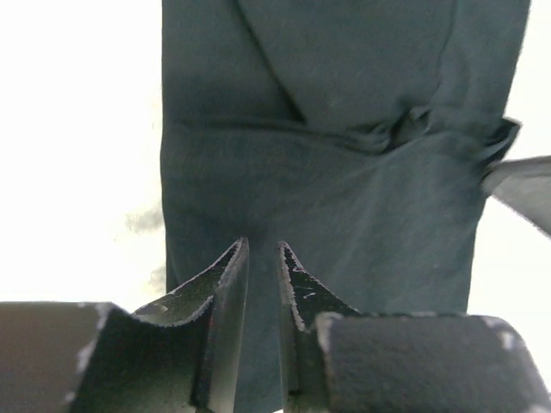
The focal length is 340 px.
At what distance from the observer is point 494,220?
0.300 m

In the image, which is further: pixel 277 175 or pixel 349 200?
pixel 349 200

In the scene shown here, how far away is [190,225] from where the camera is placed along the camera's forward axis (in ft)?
0.582

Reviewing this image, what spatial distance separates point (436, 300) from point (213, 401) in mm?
265

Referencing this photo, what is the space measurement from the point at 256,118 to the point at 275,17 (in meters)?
0.050

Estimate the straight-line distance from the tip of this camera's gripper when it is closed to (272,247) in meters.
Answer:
0.054

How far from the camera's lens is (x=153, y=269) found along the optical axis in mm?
178

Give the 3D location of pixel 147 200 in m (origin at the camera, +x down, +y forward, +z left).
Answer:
(-0.004, 0.167, 0.063)

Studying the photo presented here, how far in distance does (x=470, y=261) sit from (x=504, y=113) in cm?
12.6

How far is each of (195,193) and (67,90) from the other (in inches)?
2.77

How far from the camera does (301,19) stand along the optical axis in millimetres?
172

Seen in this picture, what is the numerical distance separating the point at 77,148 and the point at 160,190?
0.133 feet

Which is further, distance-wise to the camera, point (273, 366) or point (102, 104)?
point (273, 366)

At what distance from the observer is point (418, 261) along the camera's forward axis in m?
0.263

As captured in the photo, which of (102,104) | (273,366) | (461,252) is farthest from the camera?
(461,252)

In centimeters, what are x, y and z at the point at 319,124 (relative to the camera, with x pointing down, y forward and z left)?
(-4.8, 19.3, -2.6)

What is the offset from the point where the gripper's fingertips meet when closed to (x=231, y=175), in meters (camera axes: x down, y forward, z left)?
(-0.035, 0.028, 0.017)

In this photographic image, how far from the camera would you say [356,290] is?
0.799 ft

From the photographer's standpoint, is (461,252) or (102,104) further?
(461,252)

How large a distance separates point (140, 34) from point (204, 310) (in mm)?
129

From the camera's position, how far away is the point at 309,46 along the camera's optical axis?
0.177m

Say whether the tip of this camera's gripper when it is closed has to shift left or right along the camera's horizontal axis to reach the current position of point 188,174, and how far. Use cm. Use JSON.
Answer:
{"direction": "left", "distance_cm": 3.7}

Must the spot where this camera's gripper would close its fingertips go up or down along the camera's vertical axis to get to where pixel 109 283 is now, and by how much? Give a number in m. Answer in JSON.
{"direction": "down", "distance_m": 0.020}

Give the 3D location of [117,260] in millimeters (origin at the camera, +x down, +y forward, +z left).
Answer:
(26, 169, 79)

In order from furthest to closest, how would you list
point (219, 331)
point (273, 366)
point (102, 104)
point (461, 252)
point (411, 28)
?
1. point (461, 252)
2. point (273, 366)
3. point (411, 28)
4. point (102, 104)
5. point (219, 331)

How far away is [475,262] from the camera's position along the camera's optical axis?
1.003 ft

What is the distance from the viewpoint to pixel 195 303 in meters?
0.080
